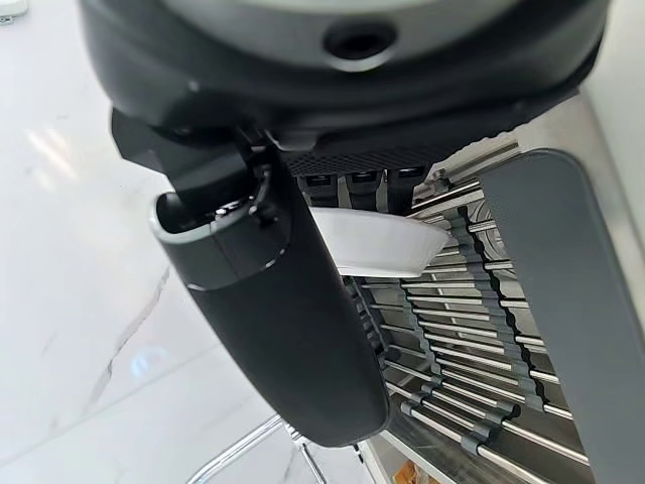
Quick one: depth of the spot at pixel [72, 456]?
42.3 centimeters
What distance is the spot at pixel [106, 383] from the camera at?
44.4 centimeters
the depth at the spot at pixel [498, 381]?
27.0 centimeters
What's the depth to the spot at pixel [230, 22]?
4.0 centimeters
camera to the spot at pixel [416, 251] distance pls
20.6 centimeters
What depth would a depth sensor at the camera report for the spot at pixel [26, 446]?
40.6 centimeters
